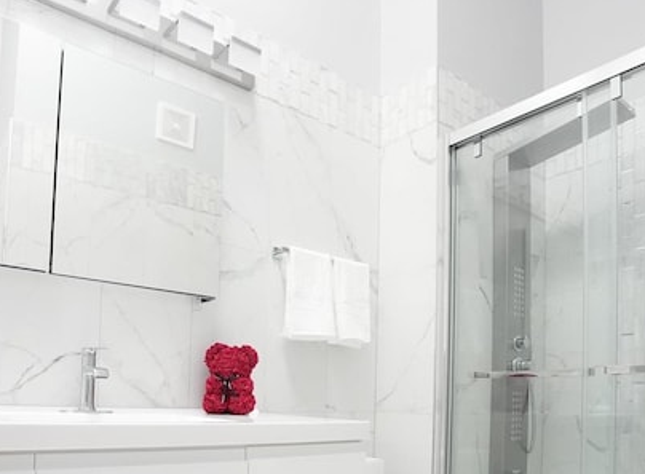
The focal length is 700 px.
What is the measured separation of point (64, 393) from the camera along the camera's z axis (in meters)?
1.78

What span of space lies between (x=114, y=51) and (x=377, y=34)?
1283 millimetres

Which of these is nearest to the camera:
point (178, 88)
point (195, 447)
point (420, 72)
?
point (195, 447)

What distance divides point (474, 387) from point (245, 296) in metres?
0.85

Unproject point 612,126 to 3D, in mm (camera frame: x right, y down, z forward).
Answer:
(846, -322, 2130)

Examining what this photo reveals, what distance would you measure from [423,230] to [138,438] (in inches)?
60.2

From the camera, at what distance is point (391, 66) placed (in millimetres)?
2890

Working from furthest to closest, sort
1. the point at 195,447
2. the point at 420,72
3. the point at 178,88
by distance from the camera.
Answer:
the point at 420,72 > the point at 178,88 > the point at 195,447

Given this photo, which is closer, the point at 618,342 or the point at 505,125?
the point at 618,342

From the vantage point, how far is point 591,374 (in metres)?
2.07

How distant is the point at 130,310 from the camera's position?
6.43 feet

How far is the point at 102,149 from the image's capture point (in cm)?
194

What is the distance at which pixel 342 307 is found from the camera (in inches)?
96.3

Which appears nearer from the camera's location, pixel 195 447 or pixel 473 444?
pixel 195 447

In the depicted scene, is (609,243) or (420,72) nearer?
(609,243)

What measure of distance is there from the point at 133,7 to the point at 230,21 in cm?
47

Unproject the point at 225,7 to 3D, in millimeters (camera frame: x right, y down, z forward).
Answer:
(-332, -784, 2385)

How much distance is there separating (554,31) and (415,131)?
42.5 inches

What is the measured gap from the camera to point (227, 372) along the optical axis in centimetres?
204

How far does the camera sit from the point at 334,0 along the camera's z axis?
2.77 meters

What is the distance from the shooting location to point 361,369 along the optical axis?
2612 mm

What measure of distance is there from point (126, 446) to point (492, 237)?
5.00 feet

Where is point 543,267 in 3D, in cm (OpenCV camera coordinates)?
(69, 10, 224)
